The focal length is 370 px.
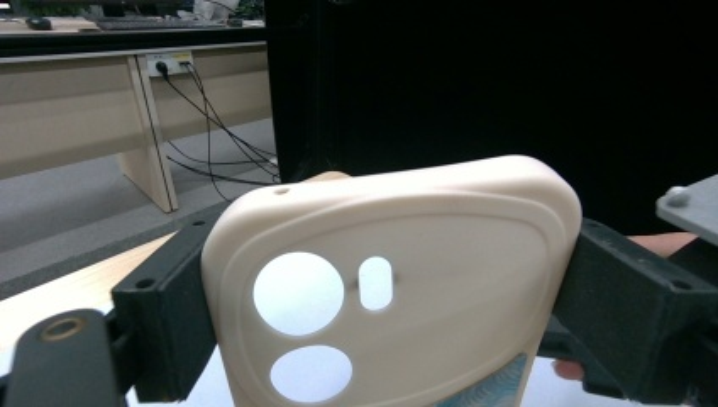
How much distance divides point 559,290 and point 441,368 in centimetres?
3.5

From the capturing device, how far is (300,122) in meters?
1.407

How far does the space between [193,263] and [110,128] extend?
63.70 inches

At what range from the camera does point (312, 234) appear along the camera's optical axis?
0.072 m

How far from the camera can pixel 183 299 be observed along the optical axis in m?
0.070

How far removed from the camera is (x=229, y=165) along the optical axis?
2.072 metres

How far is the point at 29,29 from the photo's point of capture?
3.934ft

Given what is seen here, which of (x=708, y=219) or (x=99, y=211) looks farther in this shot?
(x=99, y=211)

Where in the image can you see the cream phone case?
(390, 287)

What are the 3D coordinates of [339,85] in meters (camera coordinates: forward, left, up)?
(1.324, 0.066, 0.427)

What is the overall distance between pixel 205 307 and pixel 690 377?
3.70 inches

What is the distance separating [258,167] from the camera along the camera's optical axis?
6.758 feet

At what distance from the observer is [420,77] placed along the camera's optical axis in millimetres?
1077

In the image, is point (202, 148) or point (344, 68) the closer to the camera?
point (344, 68)

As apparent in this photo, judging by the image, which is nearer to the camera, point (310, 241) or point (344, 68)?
point (310, 241)

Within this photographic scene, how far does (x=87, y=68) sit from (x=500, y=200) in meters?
1.584

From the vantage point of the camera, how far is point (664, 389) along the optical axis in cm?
6.7

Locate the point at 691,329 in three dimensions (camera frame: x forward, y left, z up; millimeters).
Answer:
(64, -58, -22)
